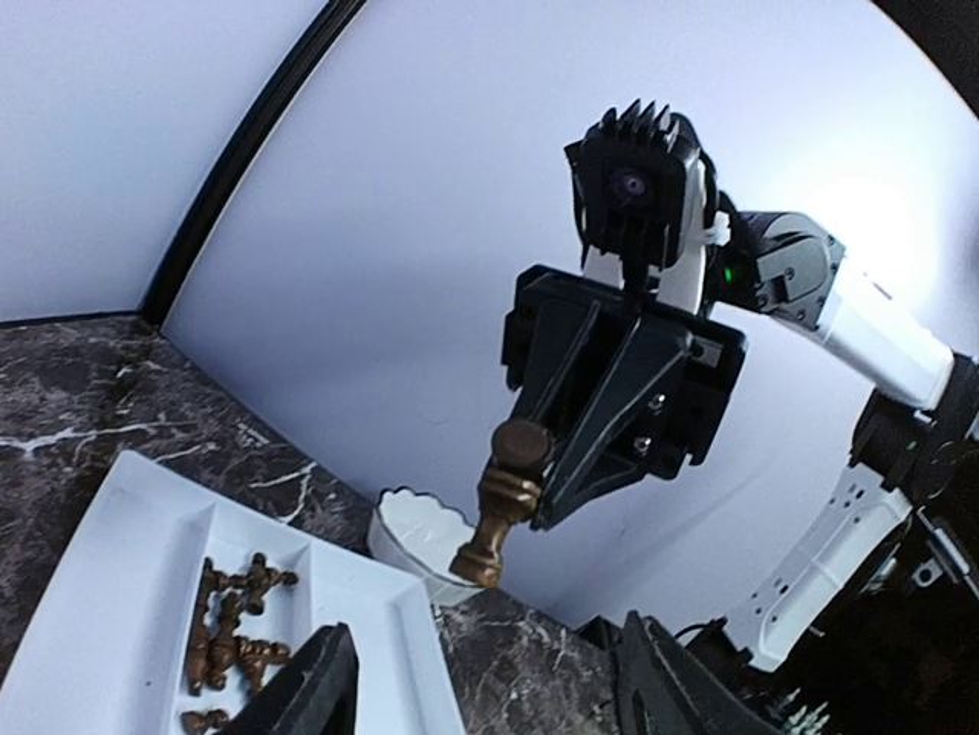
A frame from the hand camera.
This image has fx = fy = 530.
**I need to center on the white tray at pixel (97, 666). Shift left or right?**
left

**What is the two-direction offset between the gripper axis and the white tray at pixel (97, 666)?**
8.1 inches left, 5.5 inches down

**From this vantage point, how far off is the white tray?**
roughly 7.8 inches

